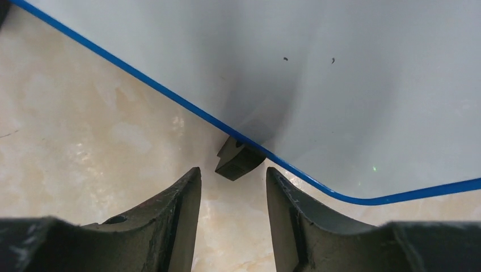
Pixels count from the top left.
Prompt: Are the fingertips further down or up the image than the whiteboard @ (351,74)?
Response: Down.

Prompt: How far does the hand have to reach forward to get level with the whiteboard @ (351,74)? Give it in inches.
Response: 1.6 inches.

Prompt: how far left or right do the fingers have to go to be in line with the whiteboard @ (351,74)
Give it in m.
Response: 0.070 meters right.

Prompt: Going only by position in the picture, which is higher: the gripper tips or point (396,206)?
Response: The gripper tips.

